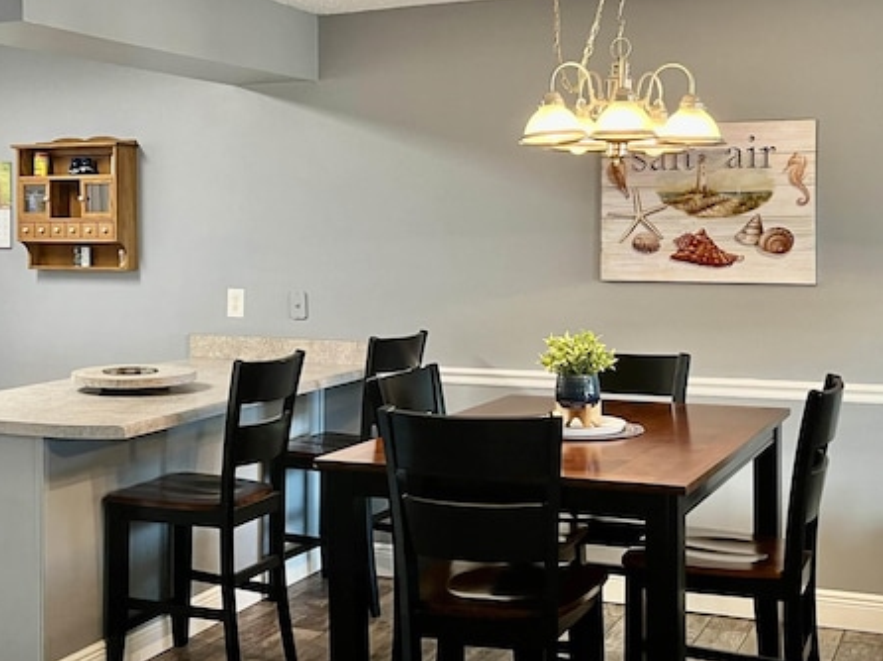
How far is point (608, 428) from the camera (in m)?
3.42
